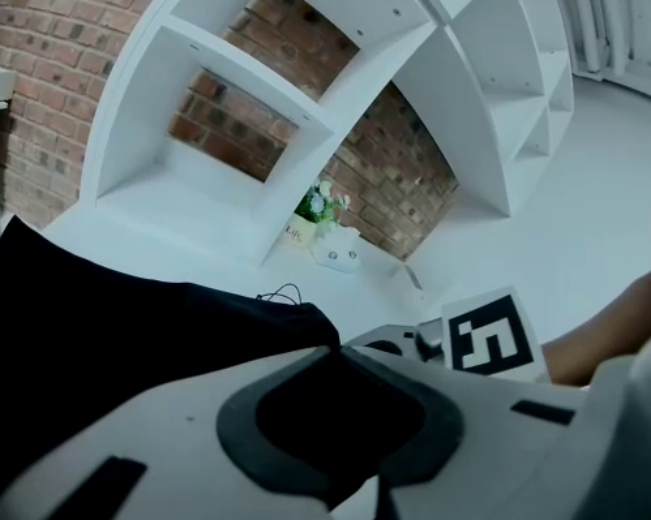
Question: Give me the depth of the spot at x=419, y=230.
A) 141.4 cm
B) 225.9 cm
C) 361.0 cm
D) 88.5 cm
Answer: D) 88.5 cm

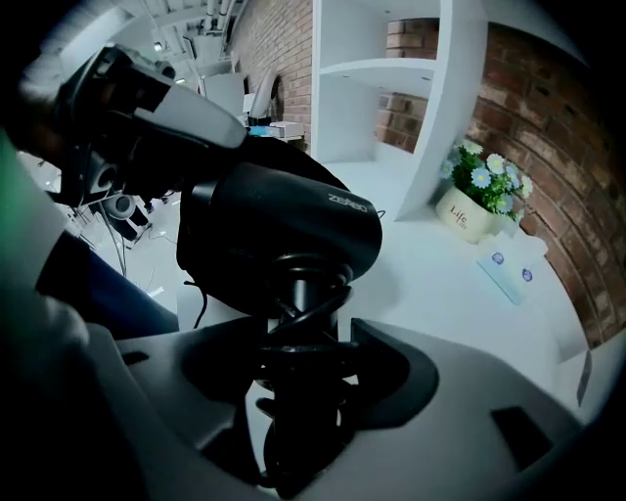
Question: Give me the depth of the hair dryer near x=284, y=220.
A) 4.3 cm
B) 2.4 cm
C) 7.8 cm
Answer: C) 7.8 cm

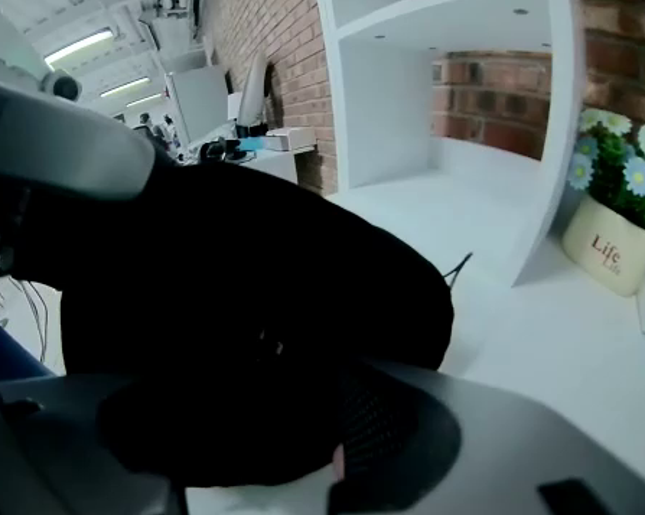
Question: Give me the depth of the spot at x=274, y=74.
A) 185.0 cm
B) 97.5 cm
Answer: B) 97.5 cm

